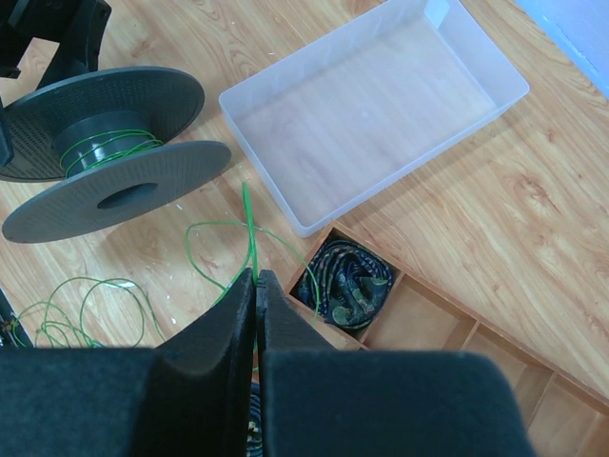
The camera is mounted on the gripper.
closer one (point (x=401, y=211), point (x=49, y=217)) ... Point (x=49, y=217)
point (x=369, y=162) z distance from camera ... 47.8 cm
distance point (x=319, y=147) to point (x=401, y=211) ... 11.9 cm
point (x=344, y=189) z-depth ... 47.0 cm
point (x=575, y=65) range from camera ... 52.0 cm
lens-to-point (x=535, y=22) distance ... 52.9 cm
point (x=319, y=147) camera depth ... 47.8 cm
